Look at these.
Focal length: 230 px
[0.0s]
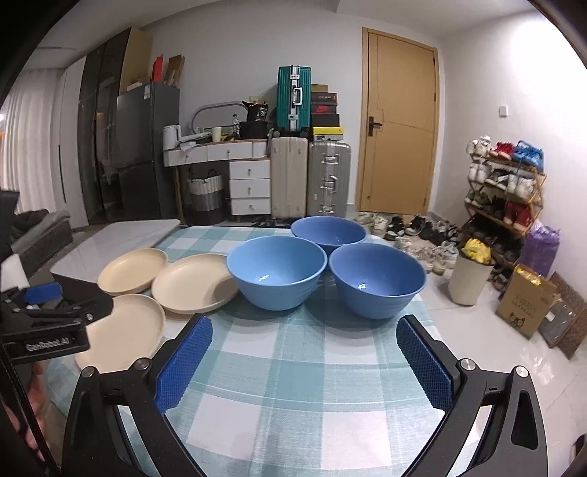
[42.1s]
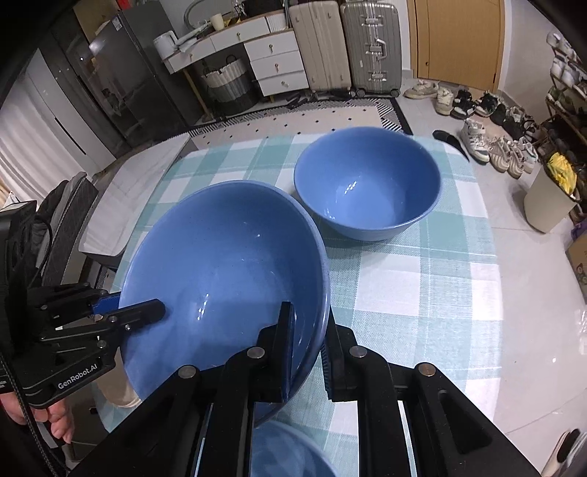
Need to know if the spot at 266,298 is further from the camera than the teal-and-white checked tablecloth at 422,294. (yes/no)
No.
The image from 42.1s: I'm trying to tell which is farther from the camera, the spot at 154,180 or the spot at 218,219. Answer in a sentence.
For the spot at 154,180 versus the spot at 218,219, the deeper object is the spot at 154,180.
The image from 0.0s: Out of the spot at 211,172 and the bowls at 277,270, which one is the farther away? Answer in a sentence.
Comparing how far the spot at 211,172 and the bowls at 277,270 are from the camera, the farther is the spot at 211,172.
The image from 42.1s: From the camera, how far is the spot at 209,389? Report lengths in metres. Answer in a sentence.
Seen from the camera, the spot at 209,389 lies at a depth of 0.064 m.
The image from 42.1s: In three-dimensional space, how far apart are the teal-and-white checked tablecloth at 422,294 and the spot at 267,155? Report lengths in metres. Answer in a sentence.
The distance from the teal-and-white checked tablecloth at 422,294 to the spot at 267,155 is 0.368 m.
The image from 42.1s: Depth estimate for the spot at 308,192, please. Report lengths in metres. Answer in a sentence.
From the lens, the spot at 308,192 is about 0.253 m away.
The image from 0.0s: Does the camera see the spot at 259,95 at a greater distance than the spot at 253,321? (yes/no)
Yes.
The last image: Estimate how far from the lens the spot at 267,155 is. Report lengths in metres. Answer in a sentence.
The scene depth at the spot at 267,155 is 0.413 m.
